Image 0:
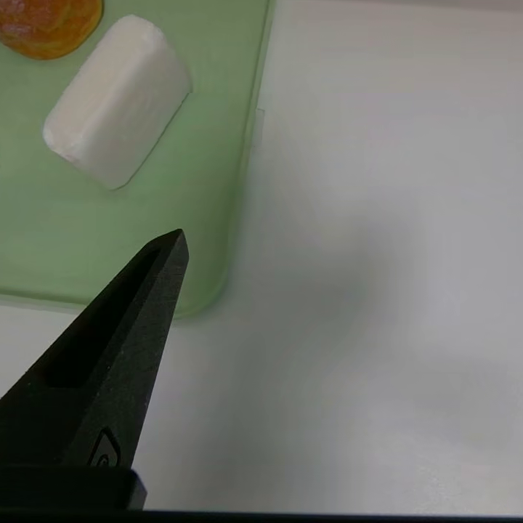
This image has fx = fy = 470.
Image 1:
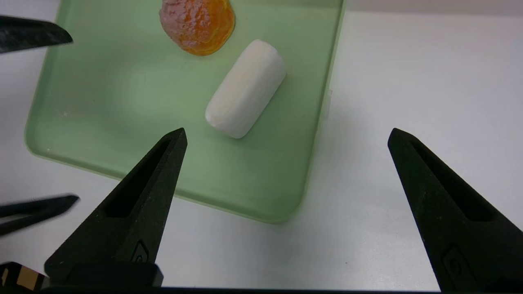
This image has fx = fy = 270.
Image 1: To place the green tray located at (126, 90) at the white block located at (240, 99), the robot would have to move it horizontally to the right in the image.
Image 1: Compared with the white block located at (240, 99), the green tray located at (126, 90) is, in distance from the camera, farther.
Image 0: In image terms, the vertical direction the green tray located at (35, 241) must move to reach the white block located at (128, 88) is up.
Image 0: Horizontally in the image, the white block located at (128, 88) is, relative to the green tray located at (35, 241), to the right.
